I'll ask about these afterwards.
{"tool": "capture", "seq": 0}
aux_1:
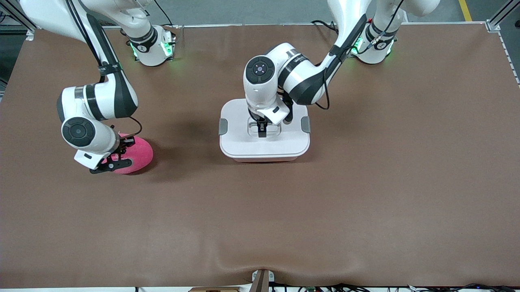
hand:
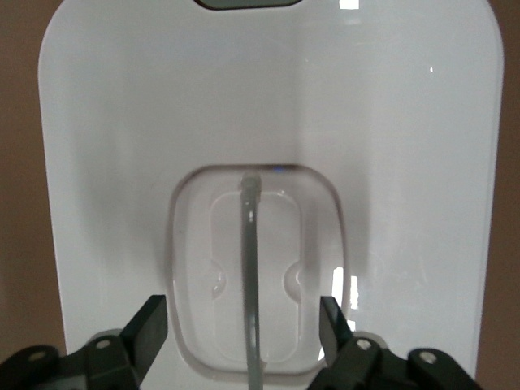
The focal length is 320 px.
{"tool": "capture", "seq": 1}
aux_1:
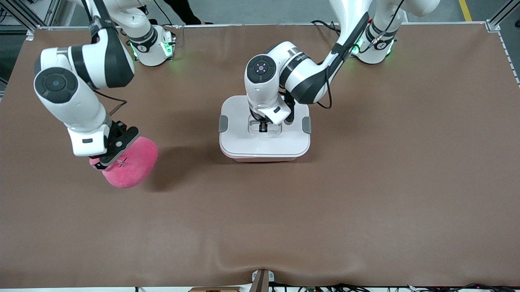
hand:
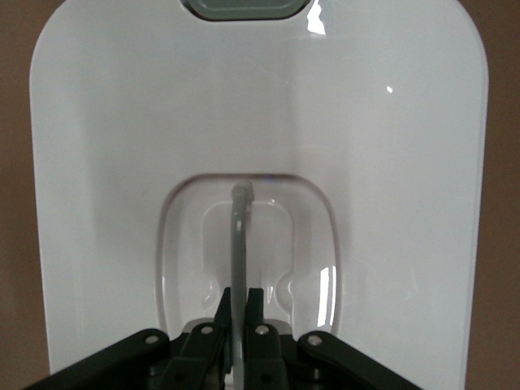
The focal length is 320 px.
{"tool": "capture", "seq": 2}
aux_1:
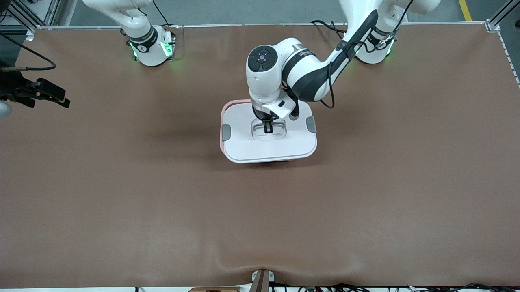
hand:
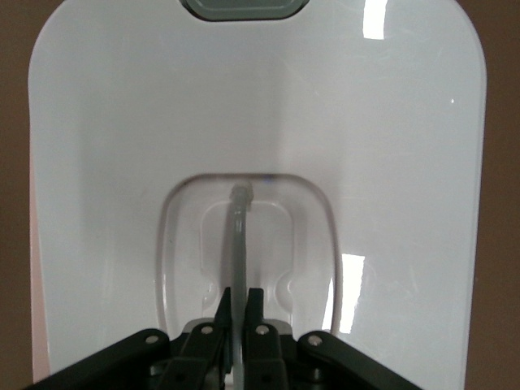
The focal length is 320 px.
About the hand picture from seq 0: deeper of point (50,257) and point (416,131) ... Point (50,257).
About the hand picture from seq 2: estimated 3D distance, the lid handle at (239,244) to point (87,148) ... 9.4 centimetres.
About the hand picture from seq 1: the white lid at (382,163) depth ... 15.4 centimetres.
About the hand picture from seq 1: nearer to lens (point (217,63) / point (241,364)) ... Point (241,364).
